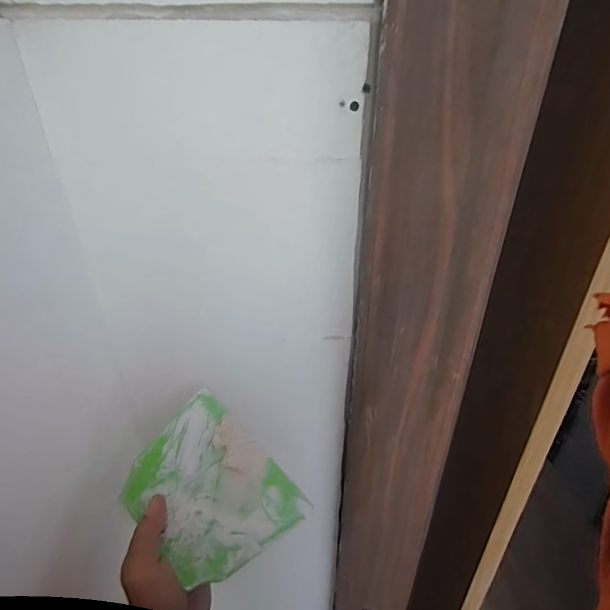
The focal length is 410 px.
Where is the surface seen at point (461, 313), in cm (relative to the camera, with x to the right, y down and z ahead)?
(18.2, 1.0, 47.6)

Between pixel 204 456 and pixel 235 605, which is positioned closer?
pixel 204 456

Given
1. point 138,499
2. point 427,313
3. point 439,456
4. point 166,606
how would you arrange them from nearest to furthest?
point 166,606
point 138,499
point 427,313
point 439,456

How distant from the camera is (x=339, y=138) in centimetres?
36.8

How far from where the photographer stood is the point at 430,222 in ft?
1.293

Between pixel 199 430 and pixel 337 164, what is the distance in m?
0.304

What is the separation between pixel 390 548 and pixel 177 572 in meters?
0.474

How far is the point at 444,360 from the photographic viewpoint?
50.4 cm

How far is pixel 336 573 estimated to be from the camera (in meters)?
0.710

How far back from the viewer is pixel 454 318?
47.6 cm

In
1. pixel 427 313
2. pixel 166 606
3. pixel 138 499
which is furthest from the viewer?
pixel 427 313

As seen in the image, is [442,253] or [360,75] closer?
[360,75]

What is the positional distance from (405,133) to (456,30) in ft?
0.260

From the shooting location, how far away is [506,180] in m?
0.402

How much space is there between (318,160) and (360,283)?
0.442 feet

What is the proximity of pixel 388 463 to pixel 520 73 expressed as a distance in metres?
0.479

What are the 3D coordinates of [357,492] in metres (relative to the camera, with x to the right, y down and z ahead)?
(0.075, 0.269, 0.588)

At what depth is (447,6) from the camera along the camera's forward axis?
0.302m

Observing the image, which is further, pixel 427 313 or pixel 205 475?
pixel 427 313

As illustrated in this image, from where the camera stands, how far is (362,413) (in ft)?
1.639

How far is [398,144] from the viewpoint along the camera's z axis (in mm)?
339

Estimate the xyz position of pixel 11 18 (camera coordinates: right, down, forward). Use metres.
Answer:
(-0.226, -0.221, 0.315)

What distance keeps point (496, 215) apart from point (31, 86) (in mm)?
439
